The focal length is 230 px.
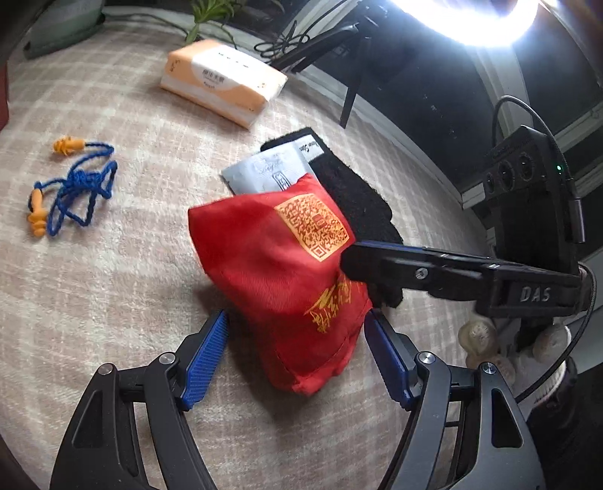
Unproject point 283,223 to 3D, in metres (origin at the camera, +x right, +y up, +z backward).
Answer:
(-0.006, 0.012, -0.102)

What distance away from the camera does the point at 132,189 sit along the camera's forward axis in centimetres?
12.0

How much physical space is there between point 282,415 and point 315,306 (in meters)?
0.086

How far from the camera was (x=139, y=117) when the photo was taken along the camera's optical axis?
0.441 ft

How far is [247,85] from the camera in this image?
15.6 centimetres

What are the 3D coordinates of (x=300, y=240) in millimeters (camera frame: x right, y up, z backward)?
(2, 5, -104)

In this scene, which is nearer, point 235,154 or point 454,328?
point 235,154

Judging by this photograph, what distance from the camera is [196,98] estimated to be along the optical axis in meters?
0.164

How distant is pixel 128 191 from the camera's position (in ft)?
0.384

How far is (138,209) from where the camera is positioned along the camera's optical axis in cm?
11.9

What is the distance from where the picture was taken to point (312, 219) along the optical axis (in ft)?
0.355

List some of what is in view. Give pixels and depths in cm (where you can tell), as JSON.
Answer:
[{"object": "red cloth pouch", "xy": [279, 271], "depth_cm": 10.0}, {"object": "blue cord", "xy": [72, 189]}, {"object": "orange tissue pack", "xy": [222, 81], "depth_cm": 15.0}]

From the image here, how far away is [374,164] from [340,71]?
0.207 meters

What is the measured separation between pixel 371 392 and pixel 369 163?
0.309 metres

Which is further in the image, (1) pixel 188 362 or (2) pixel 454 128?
(2) pixel 454 128

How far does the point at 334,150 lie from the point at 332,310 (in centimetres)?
23.7

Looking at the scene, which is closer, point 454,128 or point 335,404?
point 335,404

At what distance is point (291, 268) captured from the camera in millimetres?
99
